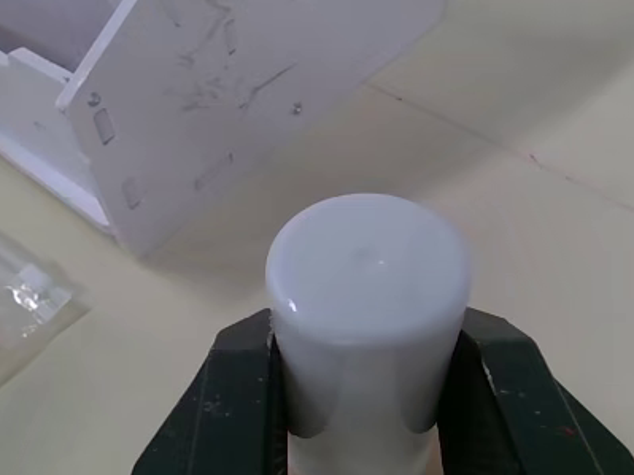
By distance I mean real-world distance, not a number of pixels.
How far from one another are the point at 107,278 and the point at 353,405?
0.158 m

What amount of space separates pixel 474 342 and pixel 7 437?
154 mm

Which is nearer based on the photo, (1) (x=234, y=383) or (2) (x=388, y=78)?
(1) (x=234, y=383)

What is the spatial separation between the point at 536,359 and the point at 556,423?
0.011 m

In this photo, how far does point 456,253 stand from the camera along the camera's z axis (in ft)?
0.253

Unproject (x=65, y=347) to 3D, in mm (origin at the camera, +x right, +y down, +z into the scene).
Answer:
(-81, 35, 195)

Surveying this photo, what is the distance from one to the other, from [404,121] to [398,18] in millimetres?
48

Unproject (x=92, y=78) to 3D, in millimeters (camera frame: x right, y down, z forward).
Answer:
(-62, -44, 171)

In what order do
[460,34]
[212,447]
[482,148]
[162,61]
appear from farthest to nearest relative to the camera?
[460,34]
[482,148]
[162,61]
[212,447]

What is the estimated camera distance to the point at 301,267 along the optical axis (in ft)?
0.250

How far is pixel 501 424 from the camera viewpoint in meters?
0.065

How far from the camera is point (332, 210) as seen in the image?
0.084 metres

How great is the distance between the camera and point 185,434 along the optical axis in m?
0.064

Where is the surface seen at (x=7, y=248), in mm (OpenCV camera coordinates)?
(-116, 4, 227)

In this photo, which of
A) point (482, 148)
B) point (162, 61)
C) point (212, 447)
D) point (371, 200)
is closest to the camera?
point (212, 447)

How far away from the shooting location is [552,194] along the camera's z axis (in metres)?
0.224

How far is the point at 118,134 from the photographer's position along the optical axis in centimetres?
18.6

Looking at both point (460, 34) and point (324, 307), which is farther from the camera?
point (460, 34)

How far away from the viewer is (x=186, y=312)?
202 mm

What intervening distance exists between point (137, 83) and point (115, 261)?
0.226 feet

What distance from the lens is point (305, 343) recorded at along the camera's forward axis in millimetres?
72

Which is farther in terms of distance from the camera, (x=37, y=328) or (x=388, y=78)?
(x=388, y=78)

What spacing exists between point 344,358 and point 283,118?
183 mm
